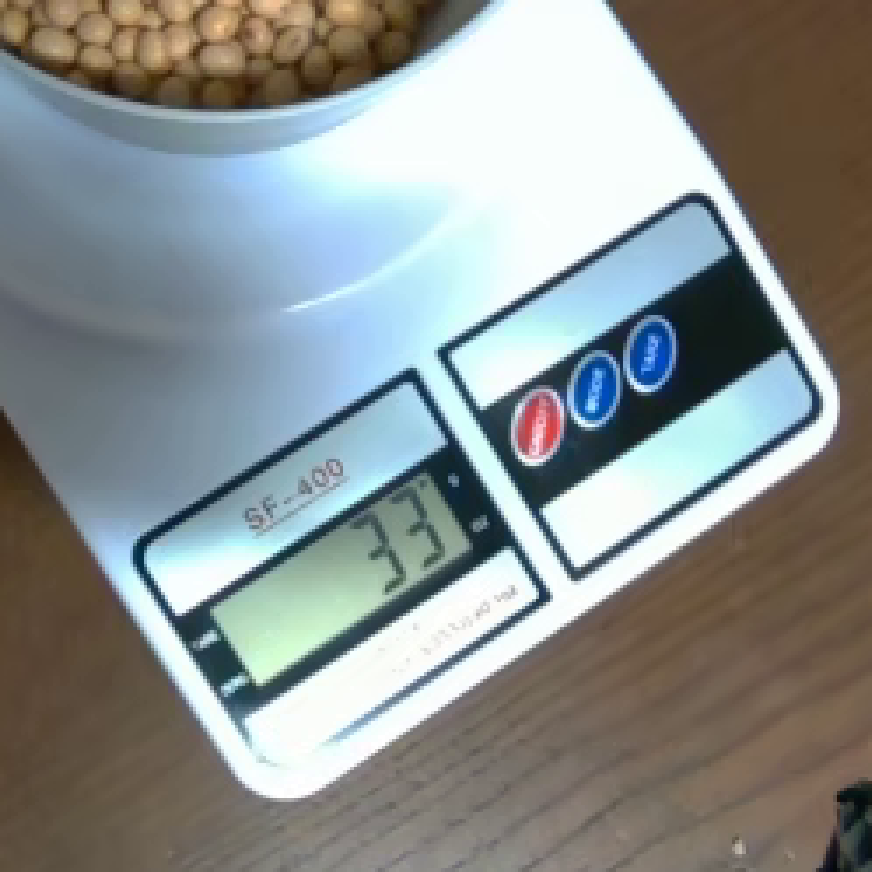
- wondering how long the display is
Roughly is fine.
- Judging from the image, the display is about 5 centimetres long.
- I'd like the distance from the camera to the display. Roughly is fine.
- The distance from the camera to the display is 23 centimetres.
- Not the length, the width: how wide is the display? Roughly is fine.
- Measured across, the display comes to 2 centimetres.
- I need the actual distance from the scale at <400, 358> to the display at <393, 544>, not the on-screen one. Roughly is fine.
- Taking depth into account, the scale at <400, 358> and the display at <393, 544> are 4 centimetres apart.
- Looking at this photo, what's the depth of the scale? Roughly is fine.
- Relative to the camera, the scale sits at a depth of 23 centimetres.
